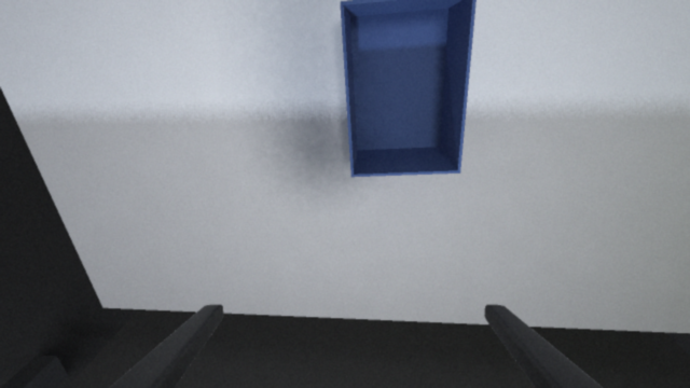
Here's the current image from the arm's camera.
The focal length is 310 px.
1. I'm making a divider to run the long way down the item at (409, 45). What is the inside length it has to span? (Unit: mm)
~169 mm.
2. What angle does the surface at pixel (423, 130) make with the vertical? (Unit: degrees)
~90°.
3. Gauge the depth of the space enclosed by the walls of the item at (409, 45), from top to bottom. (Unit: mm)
~99 mm.
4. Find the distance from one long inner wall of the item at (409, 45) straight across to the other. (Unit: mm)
~117 mm.
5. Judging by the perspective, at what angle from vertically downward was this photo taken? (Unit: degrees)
~25°.
